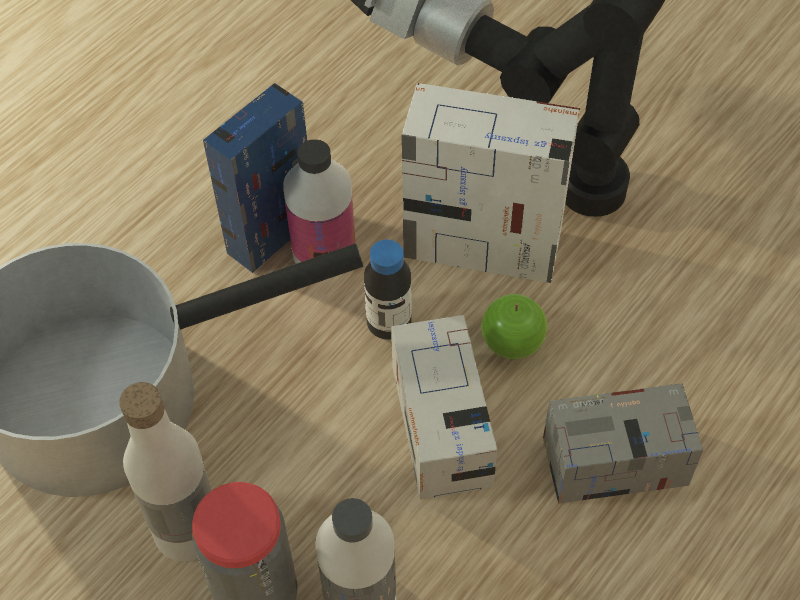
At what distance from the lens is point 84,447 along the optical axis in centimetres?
106.2

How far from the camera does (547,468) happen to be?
3.768 feet

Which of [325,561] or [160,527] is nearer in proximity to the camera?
[325,561]

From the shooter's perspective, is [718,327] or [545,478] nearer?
[545,478]

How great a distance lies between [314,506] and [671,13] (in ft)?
2.383

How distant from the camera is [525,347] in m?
1.177

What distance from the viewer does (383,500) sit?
113.3cm

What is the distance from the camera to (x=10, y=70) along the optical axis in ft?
4.692

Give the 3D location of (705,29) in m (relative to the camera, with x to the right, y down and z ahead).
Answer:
(0.348, -0.308, 1.453)

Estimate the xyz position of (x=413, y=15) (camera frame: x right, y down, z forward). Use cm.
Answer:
(1.3, -26.7, 119.9)

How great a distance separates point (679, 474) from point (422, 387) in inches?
9.33

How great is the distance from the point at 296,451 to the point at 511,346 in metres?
0.219

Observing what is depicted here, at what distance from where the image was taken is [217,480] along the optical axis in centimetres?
114.6

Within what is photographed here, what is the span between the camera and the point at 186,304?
1112 millimetres

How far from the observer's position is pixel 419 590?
3.563ft

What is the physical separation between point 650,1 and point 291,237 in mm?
404

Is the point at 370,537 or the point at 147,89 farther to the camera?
the point at 147,89
